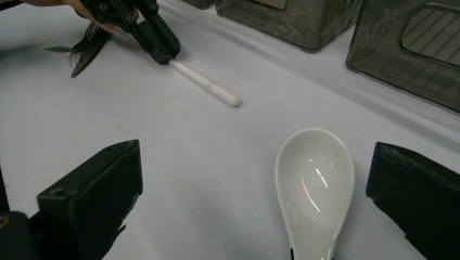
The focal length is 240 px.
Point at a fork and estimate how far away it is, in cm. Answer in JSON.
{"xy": [78, 47], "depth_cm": 29.0}
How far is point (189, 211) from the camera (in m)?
0.142
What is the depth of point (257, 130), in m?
0.173
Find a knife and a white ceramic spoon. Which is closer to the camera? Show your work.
Knife: at (101, 36), depth ≈ 29.8 cm
White ceramic spoon: at (315, 169), depth ≈ 13.9 cm
Depths: 13.9 < 29.8
Closer to the camera: white ceramic spoon
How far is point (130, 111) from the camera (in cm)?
20.7
